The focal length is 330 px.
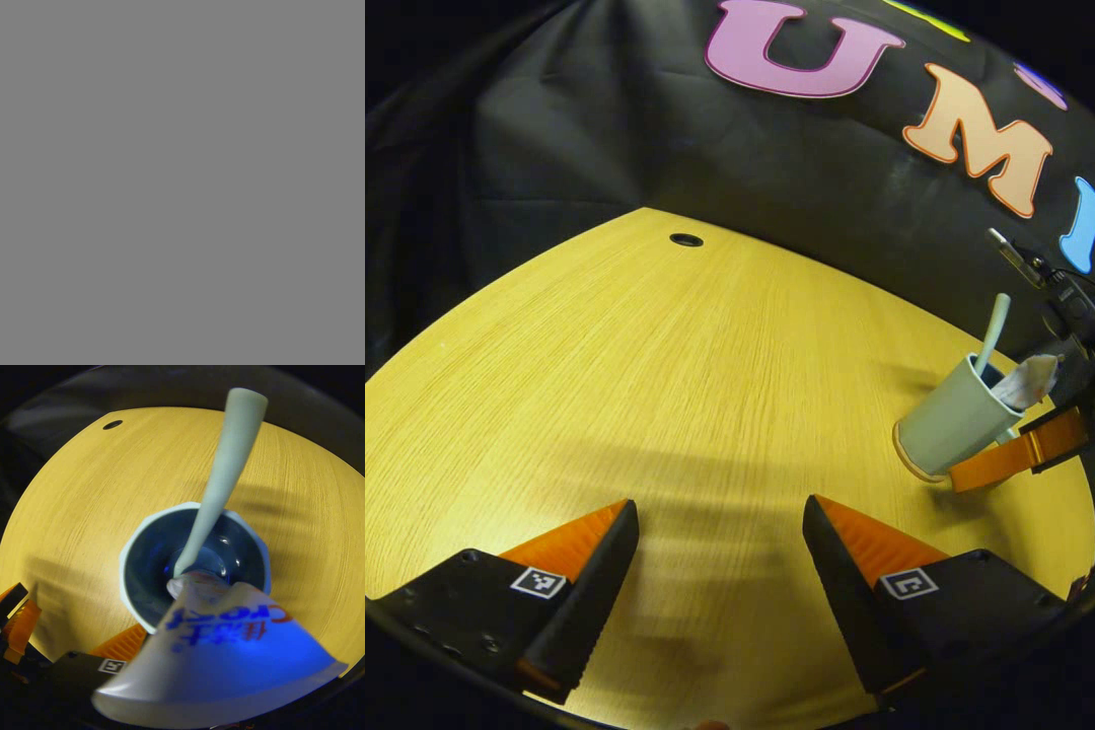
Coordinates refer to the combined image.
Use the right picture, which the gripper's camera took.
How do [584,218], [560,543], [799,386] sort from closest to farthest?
1. [560,543]
2. [799,386]
3. [584,218]

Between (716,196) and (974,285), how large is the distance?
20.83 inches

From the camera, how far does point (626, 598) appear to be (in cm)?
11.9

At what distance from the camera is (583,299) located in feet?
1.001

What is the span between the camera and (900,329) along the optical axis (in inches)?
18.51

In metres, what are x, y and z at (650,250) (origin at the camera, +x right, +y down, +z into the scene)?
(-0.112, -0.186, 0.424)

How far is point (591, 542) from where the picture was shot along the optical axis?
3.77 inches

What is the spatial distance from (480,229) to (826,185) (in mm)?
634

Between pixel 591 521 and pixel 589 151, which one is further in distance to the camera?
pixel 589 151

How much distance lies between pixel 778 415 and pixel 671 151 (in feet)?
1.681

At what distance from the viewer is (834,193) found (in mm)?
450

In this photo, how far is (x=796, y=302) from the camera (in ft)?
1.380

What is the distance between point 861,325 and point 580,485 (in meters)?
0.409

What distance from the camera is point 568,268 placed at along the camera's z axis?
340mm

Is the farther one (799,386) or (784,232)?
(784,232)

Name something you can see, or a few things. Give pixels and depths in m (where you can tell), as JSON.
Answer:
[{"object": "toothbrush", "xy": [994, 331], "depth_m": 0.188}, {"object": "pale cup", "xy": [950, 428], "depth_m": 0.205}, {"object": "thin tan coaster", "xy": [909, 465], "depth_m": 0.241}, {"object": "wooden table", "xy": [643, 386], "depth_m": 0.246}, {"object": "toothpaste tube", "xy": [1031, 380]}]

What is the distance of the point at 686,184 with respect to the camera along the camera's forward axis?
0.482m

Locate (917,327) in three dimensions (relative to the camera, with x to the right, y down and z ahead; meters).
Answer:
(0.325, -0.075, 0.495)
